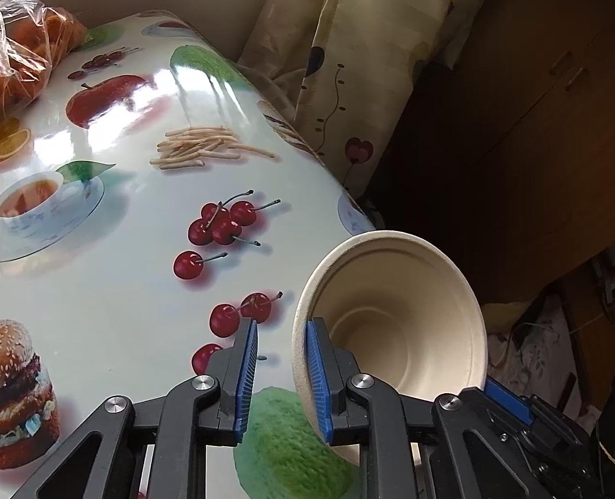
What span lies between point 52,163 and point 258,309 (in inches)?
7.34

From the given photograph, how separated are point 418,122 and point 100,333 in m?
0.84

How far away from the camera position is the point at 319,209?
0.21 metres

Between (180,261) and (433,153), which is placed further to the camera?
(433,153)

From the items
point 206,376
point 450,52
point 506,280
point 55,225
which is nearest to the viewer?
point 206,376

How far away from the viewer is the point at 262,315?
166 mm

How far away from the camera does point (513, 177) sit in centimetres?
59.8

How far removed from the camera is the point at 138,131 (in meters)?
0.18

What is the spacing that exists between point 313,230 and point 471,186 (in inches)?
26.68

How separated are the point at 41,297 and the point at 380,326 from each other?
0.685 ft

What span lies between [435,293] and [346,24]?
32.2 cm

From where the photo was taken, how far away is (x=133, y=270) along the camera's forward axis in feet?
0.47

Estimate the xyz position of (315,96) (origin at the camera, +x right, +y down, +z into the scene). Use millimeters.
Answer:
(14, -201, 344)

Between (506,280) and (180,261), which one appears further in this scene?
(506,280)

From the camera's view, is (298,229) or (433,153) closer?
(298,229)

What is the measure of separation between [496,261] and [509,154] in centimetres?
30.0

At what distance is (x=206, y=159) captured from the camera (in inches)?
7.77

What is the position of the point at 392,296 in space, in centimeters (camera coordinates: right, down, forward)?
(5.4, 2.9, 17.7)

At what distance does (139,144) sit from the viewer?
0.18 metres

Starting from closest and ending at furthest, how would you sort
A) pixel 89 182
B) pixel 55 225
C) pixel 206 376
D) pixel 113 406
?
pixel 113 406, pixel 206 376, pixel 55 225, pixel 89 182

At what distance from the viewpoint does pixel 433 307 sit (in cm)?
17.1

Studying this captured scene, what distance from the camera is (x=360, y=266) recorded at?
0.536 ft

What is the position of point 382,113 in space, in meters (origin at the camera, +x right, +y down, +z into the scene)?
(0.108, -0.189, 0.364)
